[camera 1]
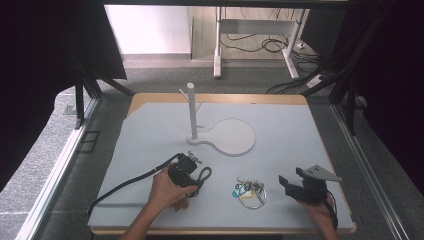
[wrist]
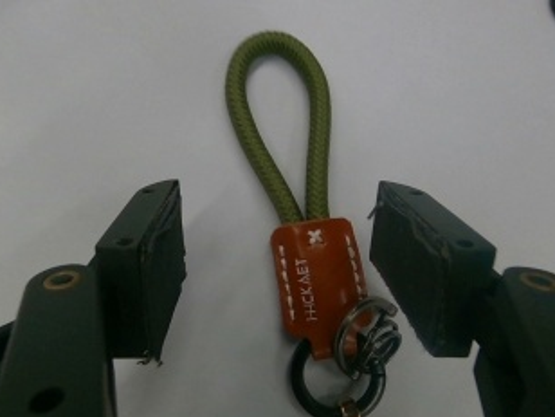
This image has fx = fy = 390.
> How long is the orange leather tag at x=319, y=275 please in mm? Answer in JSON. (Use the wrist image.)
{"answer_mm": 39}
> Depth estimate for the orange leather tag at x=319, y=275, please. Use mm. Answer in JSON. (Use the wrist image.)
{"answer_mm": 112}
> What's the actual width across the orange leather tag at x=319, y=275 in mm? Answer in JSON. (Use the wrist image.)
{"answer_mm": 24}
